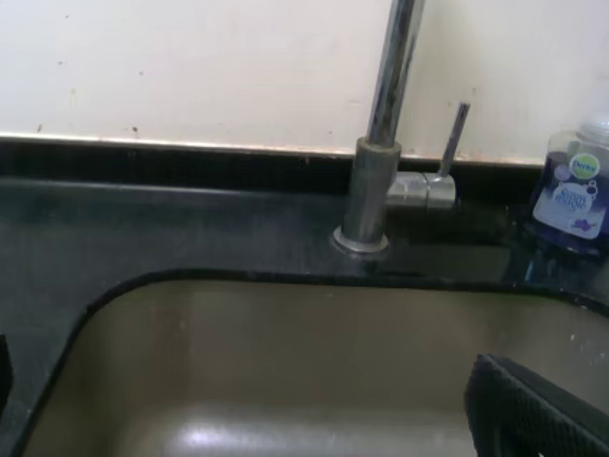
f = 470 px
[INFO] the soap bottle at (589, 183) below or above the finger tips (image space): above
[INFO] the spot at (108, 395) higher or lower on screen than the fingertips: lower
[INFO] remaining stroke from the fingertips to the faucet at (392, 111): 263 mm
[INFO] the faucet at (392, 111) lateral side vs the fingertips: right
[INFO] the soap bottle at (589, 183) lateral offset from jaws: right by 269 mm
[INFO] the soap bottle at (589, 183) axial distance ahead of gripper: 279 mm
